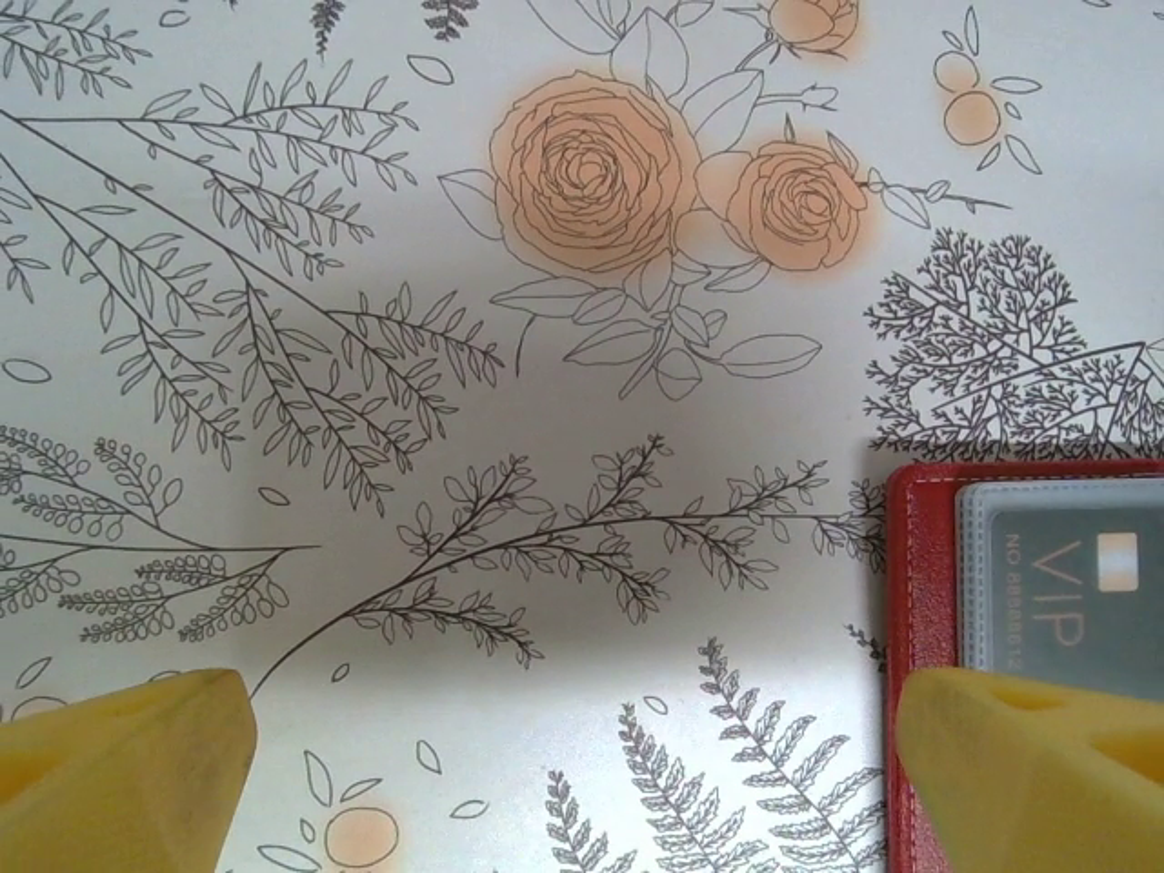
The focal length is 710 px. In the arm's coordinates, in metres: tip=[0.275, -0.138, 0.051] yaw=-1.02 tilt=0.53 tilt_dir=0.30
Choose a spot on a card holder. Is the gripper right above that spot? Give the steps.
Card holder: pixel (923, 490)
Spot straight below the gripper: (570, 635)
Offset right in the picture ≈ 0.066 m
Offset up in the picture ≈ 0.027 m
Picture right, in the arm's axes = (cos(yaw), sin(yaw)) = (cos(-1.02), sin(-1.02)) = (0.523, -0.852)
Picture up, in the arm's axes = (-sin(yaw), cos(yaw)) = (0.852, 0.523)
Move = offset right · picture right + offset up · picture up = 0.066 · (0.523, -0.852) + 0.027 · (0.852, 0.523) = (0.058, -0.042) m
Goal = tip + move = (0.275, -0.138) + (0.058, -0.042) = (0.333, -0.180) m
Distance to move = √(0.058² + (-0.042)²) = 0.072 m
Lined up (within 0.02 m)? 0.072 ≥ 0.02, so no
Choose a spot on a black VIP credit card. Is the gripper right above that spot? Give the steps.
Black VIP credit card: pixel (1061, 559)
Spot straight below the gripper: (570, 635)
Offset right in the picture ≈ 0.091 m
Offset up in the picture ≈ 0.013 m
Picture right, in the arm's axes = (cos(yaw), sin(yaw)) = (cos(-1.02), sin(-1.02)) = (0.523, -0.852)
Picture up, in the arm's axes = (-sin(yaw), cos(yaw)) = (0.852, 0.523)
Move = offset right · picture right + offset up · picture up = 0.091 · (0.523, -0.852) + 0.013 · (0.852, 0.523) = (0.059, -0.071) m
Goal = tip + move = (0.275, -0.138) + (0.059, -0.071) = (0.334, -0.209) m
Distance to move = √(0.059² + (-0.071)²) = 0.092 m
Lined up (within 0.02 m)? 0.092 ≥ 0.02, so no
